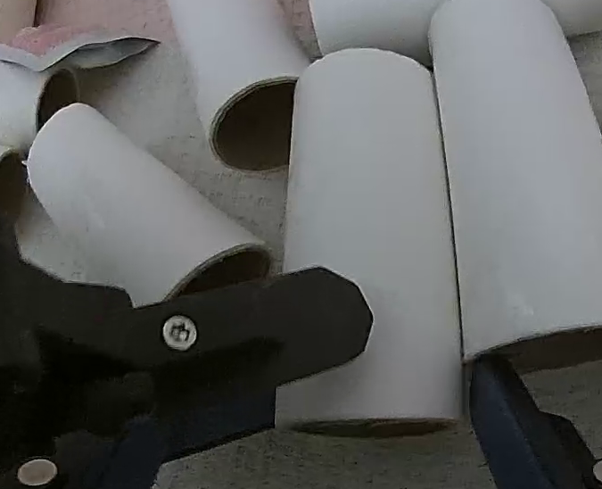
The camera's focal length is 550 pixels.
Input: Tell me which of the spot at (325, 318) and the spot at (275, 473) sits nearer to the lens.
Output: It looks like the spot at (325, 318) is nearer.
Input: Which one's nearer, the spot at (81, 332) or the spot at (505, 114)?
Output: The nearer one is the spot at (81, 332).
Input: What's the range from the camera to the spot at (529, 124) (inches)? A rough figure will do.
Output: Somewhere near 5 inches.
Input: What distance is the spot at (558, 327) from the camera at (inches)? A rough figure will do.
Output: Depth: 4 inches.
